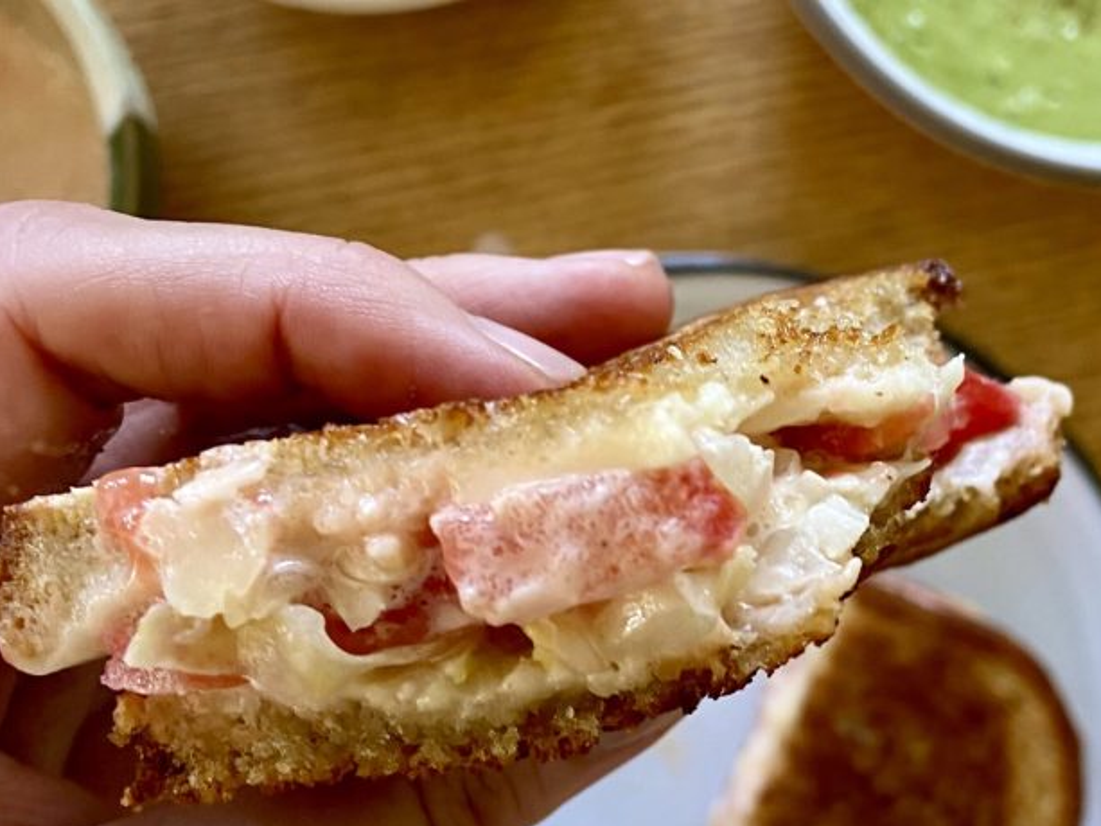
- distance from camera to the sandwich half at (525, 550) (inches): 8.8
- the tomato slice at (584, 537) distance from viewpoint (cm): 22.5
